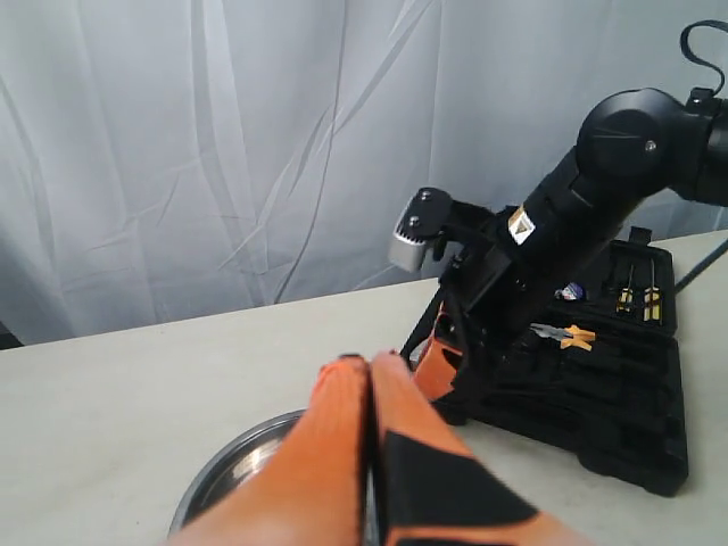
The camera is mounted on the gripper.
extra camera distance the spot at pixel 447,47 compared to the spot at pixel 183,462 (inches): 9
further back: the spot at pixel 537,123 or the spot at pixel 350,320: spot at pixel 537,123
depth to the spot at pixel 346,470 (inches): 3
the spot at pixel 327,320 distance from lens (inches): 27
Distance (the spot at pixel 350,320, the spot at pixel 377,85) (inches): 12
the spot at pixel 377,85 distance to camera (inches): 29
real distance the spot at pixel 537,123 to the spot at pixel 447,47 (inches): 8
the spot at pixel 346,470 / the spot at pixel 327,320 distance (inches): 25
